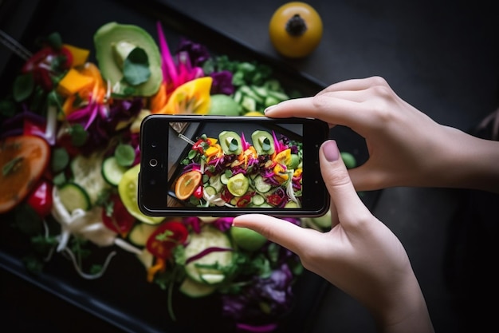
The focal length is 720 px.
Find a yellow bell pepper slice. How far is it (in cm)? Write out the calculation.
Pixel: (190, 97)
Opposite edges: (156, 112), (210, 86)
Size in pixels = sqrt((210 - 156)**2 + (112 - 86)**2) = 60 px
Physical size ~ 5.6 cm
Distance = focal length * physical size / size in pixels = 720 * 5.6 / 60 = 67.2 cm
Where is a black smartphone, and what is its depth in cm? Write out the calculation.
Pixel: (230, 165)
Opposite edges: (141, 164), (320, 168)
Size in pixels = sqrt((320 - 141)**2 + (168 - 164)**2) = 179 px
Physical size ~ 13.8 cm
Distance = focal length * physical size / size in pixels = 720 * 13.8 / 179 = 55.5 cm
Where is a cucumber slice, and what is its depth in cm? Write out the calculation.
Pixel: (210, 259)
Opposite edges: (203, 283), (213, 227)
Size in pixels = sqrt((213 - 203)**2 + (283 - 227)**2) = 57 px
Physical size ~ 5.3 cm
Distance = focal length * physical size / size in pixels = 720 * 5.3 / 57 = 66.9 cm
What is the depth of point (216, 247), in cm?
67.5
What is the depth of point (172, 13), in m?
0.701
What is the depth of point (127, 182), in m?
0.658
